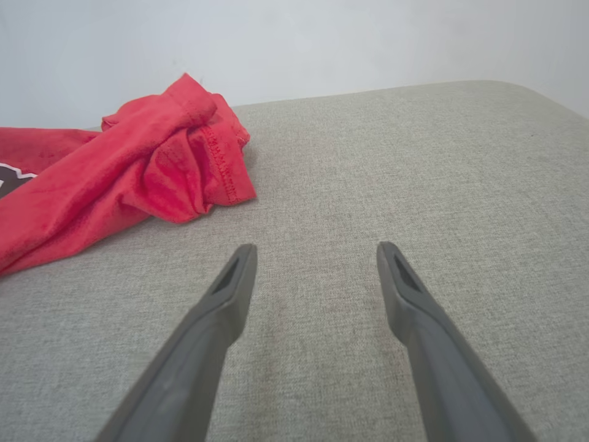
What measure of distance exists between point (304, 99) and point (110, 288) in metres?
0.31

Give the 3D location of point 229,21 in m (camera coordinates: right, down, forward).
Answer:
(-0.098, -0.306, 0.494)

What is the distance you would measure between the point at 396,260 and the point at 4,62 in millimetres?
708

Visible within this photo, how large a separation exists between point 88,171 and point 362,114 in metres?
0.24

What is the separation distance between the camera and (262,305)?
150 millimetres

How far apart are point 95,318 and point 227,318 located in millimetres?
113

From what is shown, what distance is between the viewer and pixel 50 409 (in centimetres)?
13.0

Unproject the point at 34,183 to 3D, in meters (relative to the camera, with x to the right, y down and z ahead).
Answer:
(-0.154, -0.022, 0.195)

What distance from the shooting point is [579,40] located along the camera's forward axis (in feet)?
1.60

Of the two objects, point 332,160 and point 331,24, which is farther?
point 331,24

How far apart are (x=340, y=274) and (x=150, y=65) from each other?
0.53 metres

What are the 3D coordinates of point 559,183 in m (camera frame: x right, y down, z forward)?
(0.183, -0.027, 0.189)

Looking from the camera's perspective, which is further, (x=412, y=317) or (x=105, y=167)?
(x=105, y=167)

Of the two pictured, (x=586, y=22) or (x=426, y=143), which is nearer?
(x=426, y=143)

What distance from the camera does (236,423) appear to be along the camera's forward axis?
0.375 feet

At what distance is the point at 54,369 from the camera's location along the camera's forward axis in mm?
142

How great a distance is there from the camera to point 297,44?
51.0 centimetres

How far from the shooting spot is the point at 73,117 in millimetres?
576

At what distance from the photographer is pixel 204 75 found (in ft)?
1.76

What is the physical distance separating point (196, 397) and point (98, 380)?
0.334 ft

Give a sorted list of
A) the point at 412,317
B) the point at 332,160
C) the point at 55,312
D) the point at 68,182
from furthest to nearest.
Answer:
1. the point at 332,160
2. the point at 68,182
3. the point at 55,312
4. the point at 412,317

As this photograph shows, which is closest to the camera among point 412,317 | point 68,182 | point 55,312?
point 412,317

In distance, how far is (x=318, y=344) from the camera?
131 millimetres
